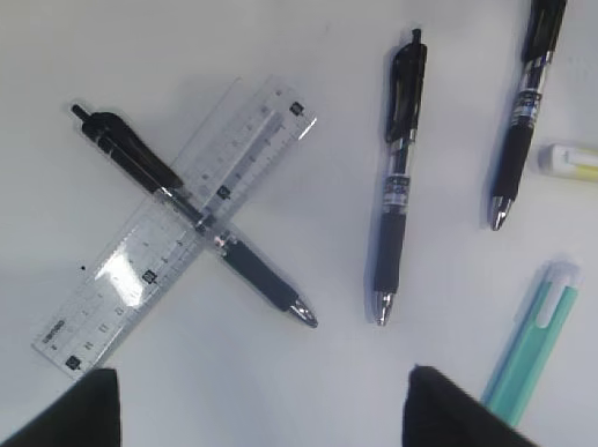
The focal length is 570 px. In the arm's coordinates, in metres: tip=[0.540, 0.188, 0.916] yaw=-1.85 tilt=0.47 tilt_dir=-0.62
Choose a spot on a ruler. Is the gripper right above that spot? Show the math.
Ruler: pixel (155, 247)
Going straight down, the gripper lands at: (206, 348)
Offset right in the picture ≈ -0.024 m
Offset up in the picture ≈ 0.046 m
Picture right, in the arm's axes = (cos(yaw), sin(yaw)) = (cos(-1.85), sin(-1.85)) = (-0.276, -0.961)
Picture up, in the arm's axes = (-sin(yaw), cos(yaw)) = (0.961, -0.276)
Move = offset right × picture right + offset up × picture up = -0.024 × (-0.276, -0.961) + 0.046 × (0.961, -0.276) = (0.051, 0.010) m
New position = tip + move = (0.540, 0.188) + (0.051, 0.010) = (0.591, 0.198) m
Length of the move = √(0.051² + 0.010²) = 0.052 m
Lined up (within 0.02 m)? 0.052 ≥ 0.02, so no
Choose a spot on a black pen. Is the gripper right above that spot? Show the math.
Black pen: pixel (502, 196)
Going straight down, the gripper lands at: (206, 348)
Offset right in the picture ≈ 0.145 m
Offset up in the picture ≈ 0.075 m
Picture right, in the arm's axes = (cos(yaw), sin(yaw)) = (cos(-1.85), sin(-1.85)) = (-0.276, -0.961)
Picture up, in the arm's axes = (-sin(yaw), cos(yaw)) = (0.961, -0.276)
Move = offset right × picture right + offset up × picture up = 0.145 × (-0.276, -0.961) + 0.075 × (0.961, -0.276) = (0.032, -0.160) m
New position = tip + move = (0.540, 0.188) + (0.032, -0.160) = (0.572, 0.028) m
Length of the move = √(0.032² + (-0.160)²) = 0.163 m
Lined up (within 0.02 m)? 0.163 ≥ 0.02, so no
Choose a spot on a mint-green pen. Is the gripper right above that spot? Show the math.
Mint-green pen: pixel (510, 389)
Going straight down, the gripper lands at: (206, 348)
Offset right in the picture ≈ 0.147 m
Offset up in the picture ≈ -0.019 m
Picture right, in the arm's axes = (cos(yaw), sin(yaw)) = (cos(-1.85), sin(-1.85)) = (-0.276, -0.961)
Picture up, in the arm's axes = (-sin(yaw), cos(yaw)) = (0.961, -0.276)
Move = offset right × picture right + offset up × picture up = 0.147 × (-0.276, -0.961) + (-0.019) × (0.961, -0.276) = (-0.059, -0.136) m
New position = tip + move = (0.540, 0.188) + (-0.059, -0.136) = (0.481, 0.052) m
Length of the move = √((-0.059)² + (-0.136)²) = 0.148 m
Lined up (within 0.02 m)? 0.148 ≥ 0.02, so no
